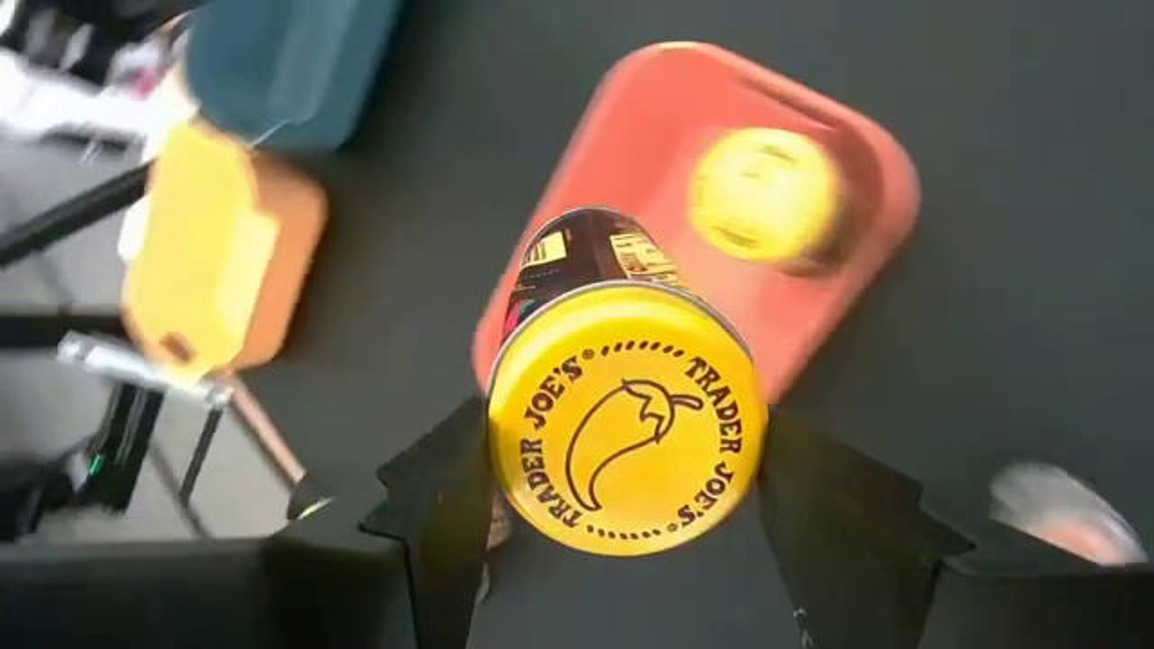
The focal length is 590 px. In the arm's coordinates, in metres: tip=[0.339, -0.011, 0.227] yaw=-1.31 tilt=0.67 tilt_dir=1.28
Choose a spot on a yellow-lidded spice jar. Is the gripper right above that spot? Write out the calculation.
Yellow-lidded spice jar: at (621, 424)
Spot straight below the gripper: (635, 425)
Error right in the image ≈ 0.004 m
Error up in the image ≈ 0.002 m
Image right, in the arm's axes = (cos(yaw), sin(yaw)) = (cos(-1.31), sin(-1.31)) = (0.258, -0.966)
Image up, in the arm's axes = (-sin(yaw), cos(yaw)) = (0.966, 0.258)
Move = error right × image right + error up × image up = 0.004 × (0.258, -0.966) + 0.002 × (0.966, 0.258) = (0.003, -0.003) m
Target = tip + move = (0.339, -0.011) + (0.003, -0.003) = (0.342, -0.014) m
Length of the move = √(0.003² + (-0.003)²) = 0.004 m
Lined up (within 0.02 m)? 0.004 < 0.02, so yes
